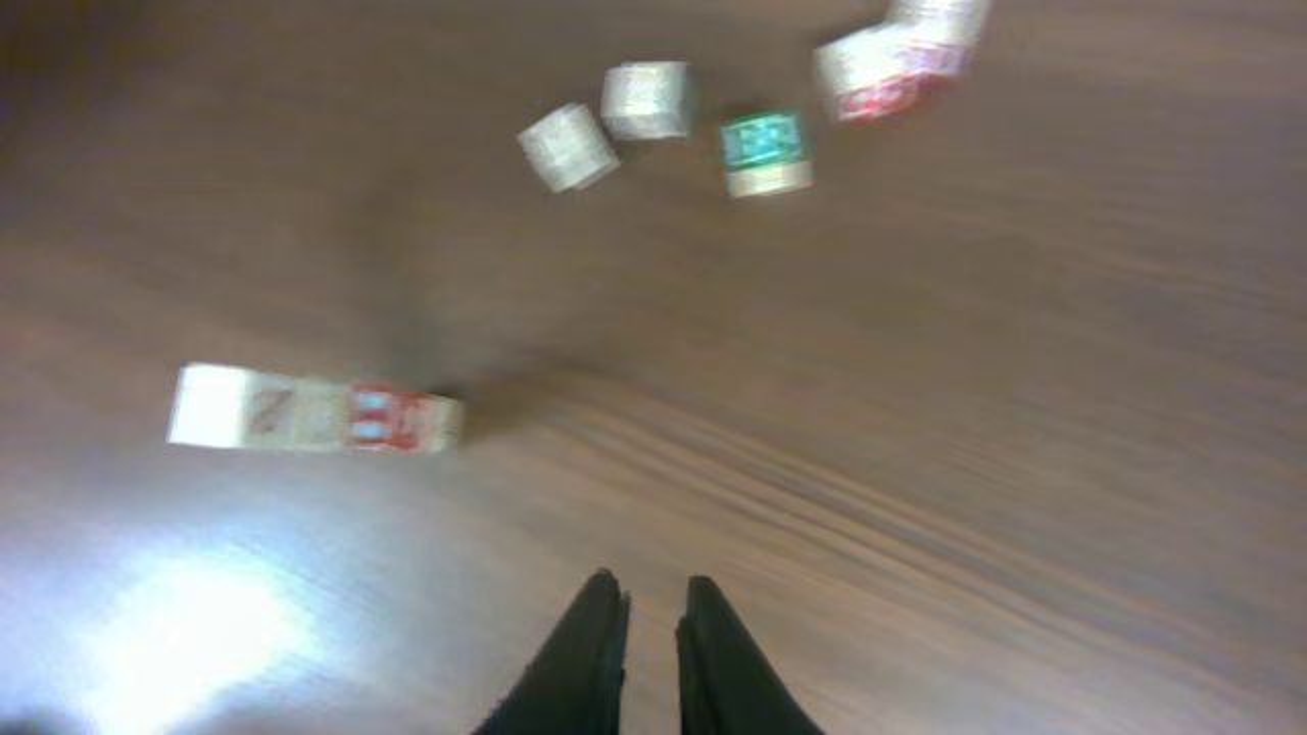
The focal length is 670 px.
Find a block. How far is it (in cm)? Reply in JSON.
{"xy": [564, 143], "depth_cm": 37.5}
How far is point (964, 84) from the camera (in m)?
0.357
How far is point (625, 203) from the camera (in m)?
0.393
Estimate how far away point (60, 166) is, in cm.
51.8
